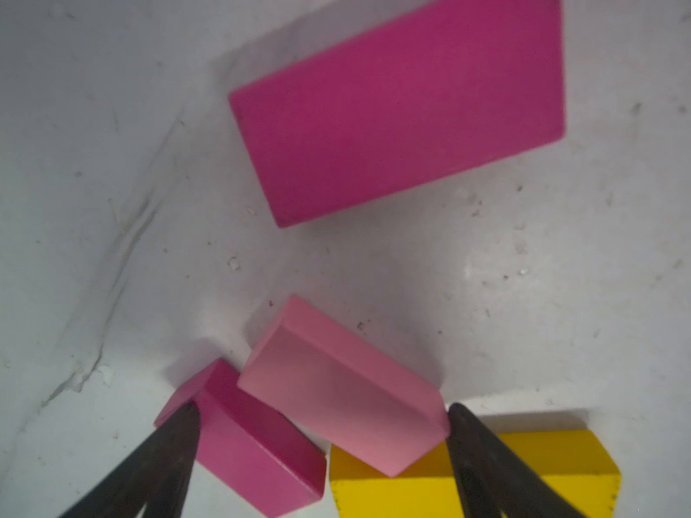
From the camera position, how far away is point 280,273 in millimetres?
88

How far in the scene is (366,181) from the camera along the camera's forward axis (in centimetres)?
6.2

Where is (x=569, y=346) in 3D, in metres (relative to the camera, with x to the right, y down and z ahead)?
(0.068, 0.025, 0.095)

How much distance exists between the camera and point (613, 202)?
0.077m

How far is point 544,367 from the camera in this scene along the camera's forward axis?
0.098m

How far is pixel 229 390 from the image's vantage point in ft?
0.313

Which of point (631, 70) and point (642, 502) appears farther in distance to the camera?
point (642, 502)

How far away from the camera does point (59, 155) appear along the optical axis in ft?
0.248

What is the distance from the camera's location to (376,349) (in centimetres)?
9.8

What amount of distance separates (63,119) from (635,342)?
17.3 cm

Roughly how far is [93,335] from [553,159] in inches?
6.05

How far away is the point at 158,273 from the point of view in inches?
3.48

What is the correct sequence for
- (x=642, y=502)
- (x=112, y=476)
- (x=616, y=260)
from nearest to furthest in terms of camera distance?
(x=112, y=476) < (x=616, y=260) < (x=642, y=502)

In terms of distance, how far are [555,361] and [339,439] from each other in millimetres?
72

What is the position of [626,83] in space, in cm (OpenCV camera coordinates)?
(6.1, -3.6, 6.7)

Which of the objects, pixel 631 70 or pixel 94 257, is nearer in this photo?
pixel 631 70

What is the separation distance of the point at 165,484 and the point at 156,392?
1.74 inches
